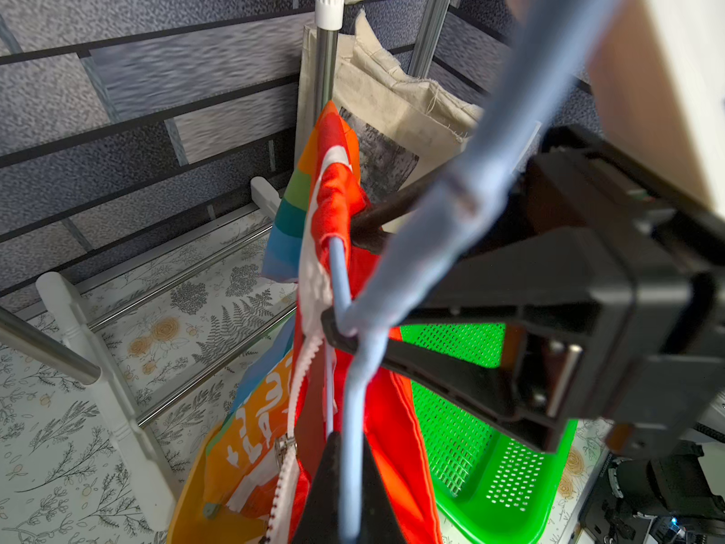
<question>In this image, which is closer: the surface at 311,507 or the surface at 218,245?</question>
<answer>the surface at 311,507</answer>
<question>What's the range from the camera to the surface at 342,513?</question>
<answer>6.4 centimeters</answer>
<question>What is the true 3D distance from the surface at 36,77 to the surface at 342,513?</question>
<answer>49.9 centimeters</answer>
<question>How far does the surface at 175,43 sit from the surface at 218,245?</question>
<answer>29.8 centimeters</answer>
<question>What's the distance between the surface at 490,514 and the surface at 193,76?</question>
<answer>67.9 centimeters</answer>
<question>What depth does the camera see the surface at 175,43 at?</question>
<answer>38.5 centimeters</answer>
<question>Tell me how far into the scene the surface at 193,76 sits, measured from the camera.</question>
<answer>42.6 centimeters</answer>
